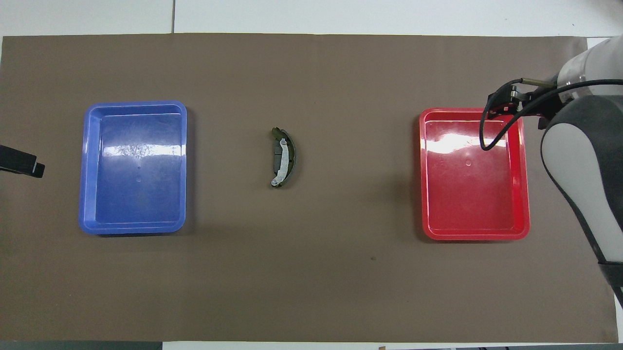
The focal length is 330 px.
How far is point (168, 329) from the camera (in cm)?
81.1
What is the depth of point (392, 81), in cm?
88.6
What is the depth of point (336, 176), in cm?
85.5
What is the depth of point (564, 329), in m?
0.814
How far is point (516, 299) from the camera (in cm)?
81.9
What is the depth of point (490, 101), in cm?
54.9
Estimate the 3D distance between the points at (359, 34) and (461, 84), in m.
0.302
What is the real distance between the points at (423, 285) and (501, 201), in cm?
29.0
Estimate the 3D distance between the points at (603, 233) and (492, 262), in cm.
58.0
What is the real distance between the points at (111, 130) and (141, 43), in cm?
25.0
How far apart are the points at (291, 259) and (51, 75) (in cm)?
80.7
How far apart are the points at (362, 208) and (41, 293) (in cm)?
82.2
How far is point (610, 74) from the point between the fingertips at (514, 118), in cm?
24.2
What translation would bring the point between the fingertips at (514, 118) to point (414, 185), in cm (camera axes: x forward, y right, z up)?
24.9, -10.3, -13.0
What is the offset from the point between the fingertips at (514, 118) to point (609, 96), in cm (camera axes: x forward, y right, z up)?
-29.7, -9.4, -3.1
